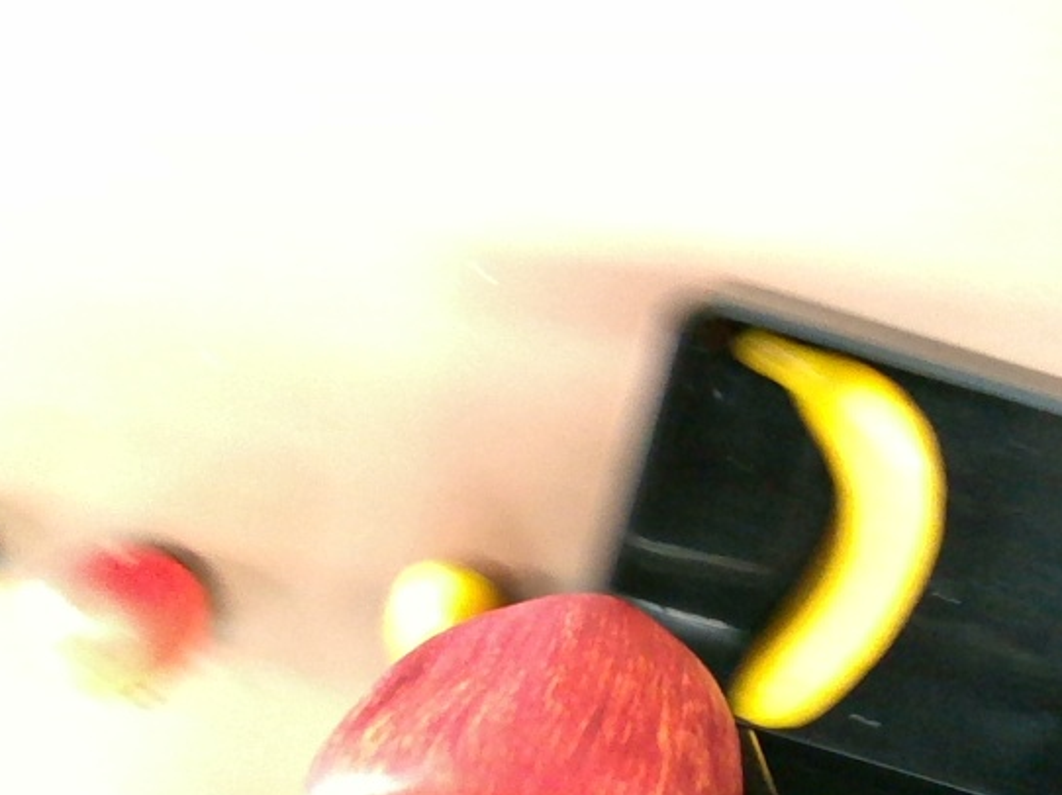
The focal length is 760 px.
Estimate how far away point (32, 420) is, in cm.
39.7
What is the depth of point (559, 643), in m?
0.115
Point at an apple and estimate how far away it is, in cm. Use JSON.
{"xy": [522, 766], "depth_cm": 9.4}
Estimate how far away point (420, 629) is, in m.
0.362
